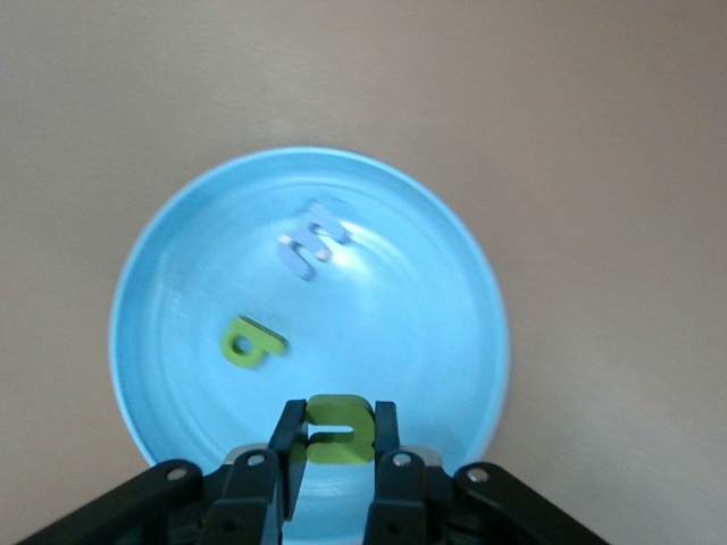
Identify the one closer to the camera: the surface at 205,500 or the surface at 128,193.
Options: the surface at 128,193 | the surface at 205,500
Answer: the surface at 205,500
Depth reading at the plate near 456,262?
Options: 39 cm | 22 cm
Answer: 22 cm
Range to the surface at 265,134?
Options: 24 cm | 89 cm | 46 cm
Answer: 24 cm
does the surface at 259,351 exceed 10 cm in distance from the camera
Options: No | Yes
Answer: Yes
